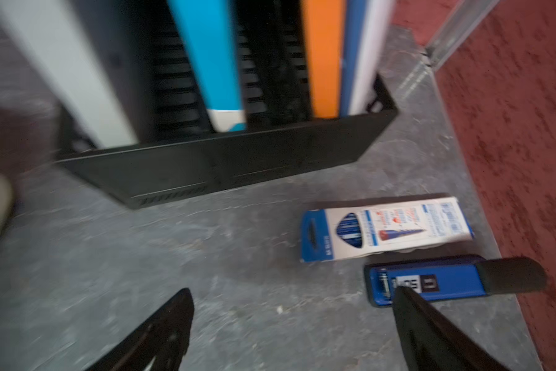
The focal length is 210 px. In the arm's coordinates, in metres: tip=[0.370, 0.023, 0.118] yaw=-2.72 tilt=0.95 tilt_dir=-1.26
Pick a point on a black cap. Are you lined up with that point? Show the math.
Black cap: pixel (513, 276)
Where the gripper would land if lowered vertically: (276, 300)
Gap right in the image ≈ 0.202 m
Gap up in the image ≈ 0.020 m
Image right, in the arm's axes = (cos(yaw), sin(yaw)) = (cos(-2.72), sin(-2.72)) = (-0.912, -0.409)
Image up, in the arm's axes = (-sin(yaw), cos(yaw)) = (0.409, -0.912)
Move = gap right × image right + gap up × image up = 0.202 × (-0.912, -0.409) + 0.020 × (0.409, -0.912) = (-0.176, -0.101) m
New position = tip + move = (0.370, 0.023) + (-0.176, -0.101) = (0.194, -0.078) m
Length of the move = √((-0.176)² + (-0.101)²) = 0.203 m
Lined up (within 0.02 m)? 0.203 ≥ 0.02, so no
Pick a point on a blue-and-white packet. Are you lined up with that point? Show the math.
Blue-and-white packet: pixel (385, 225)
Where the gripper would land if lowered vertically: (276, 300)
Gap right in the image ≈ 0.110 m
Gap up in the image ≈ 0.066 m
Image right, in the arm's axes = (cos(yaw), sin(yaw)) = (cos(-2.72), sin(-2.72)) = (-0.912, -0.409)
Image up, in the arm's axes = (-sin(yaw), cos(yaw)) = (0.409, -0.912)
Move = gap right × image right + gap up × image up = 0.110 × (-0.912, -0.409) + 0.066 × (0.409, -0.912) = (-0.073, -0.105) m
New position = tip + move = (0.370, 0.023) + (-0.073, -0.105) = (0.297, -0.082) m
Length of the move = √((-0.073)² + (-0.105)²) = 0.128 m
Lined up (within 0.02 m)? 0.128 ≥ 0.02, so no
